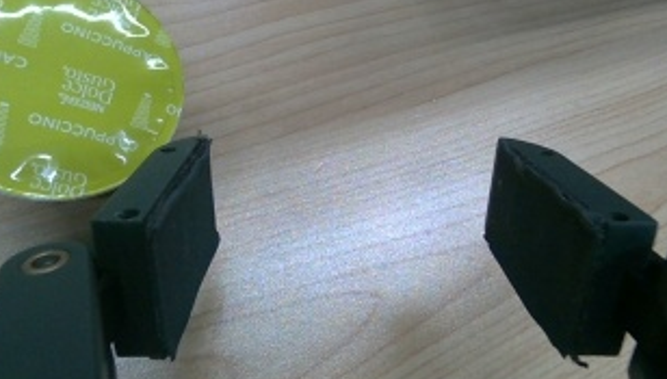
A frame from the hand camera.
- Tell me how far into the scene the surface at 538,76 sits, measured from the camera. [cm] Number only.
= 17.8
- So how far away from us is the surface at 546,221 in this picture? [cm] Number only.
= 8.5
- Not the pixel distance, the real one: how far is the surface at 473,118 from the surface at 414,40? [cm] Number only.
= 3.9
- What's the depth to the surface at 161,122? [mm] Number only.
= 109
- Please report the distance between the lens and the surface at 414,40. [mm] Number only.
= 177
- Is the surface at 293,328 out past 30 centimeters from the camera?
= nope
